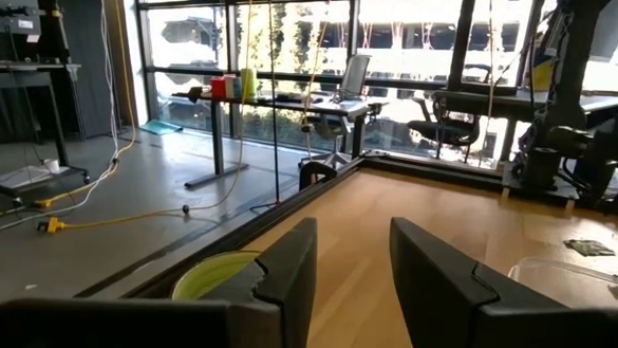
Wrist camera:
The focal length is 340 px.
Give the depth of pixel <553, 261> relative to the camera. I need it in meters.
0.46

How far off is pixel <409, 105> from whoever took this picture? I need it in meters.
3.05

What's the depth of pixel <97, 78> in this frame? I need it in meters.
3.84

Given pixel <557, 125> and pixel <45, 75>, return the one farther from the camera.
pixel <45, 75>

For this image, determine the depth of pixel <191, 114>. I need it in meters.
4.27

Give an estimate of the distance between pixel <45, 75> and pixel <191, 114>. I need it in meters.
1.80

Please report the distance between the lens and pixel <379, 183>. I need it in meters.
0.73

